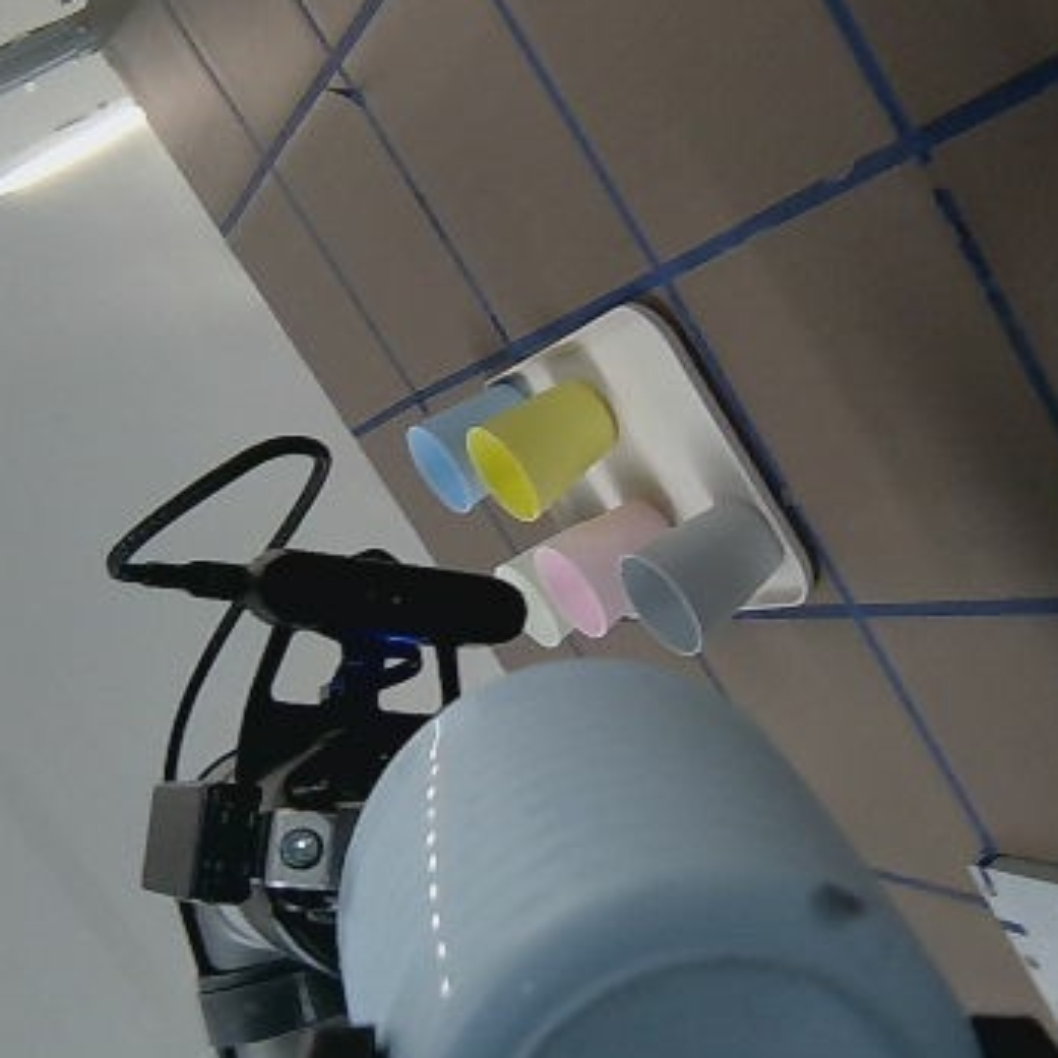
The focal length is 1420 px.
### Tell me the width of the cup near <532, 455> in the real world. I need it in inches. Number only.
2.6

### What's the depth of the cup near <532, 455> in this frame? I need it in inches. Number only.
37.3

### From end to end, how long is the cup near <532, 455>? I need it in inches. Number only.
3.9

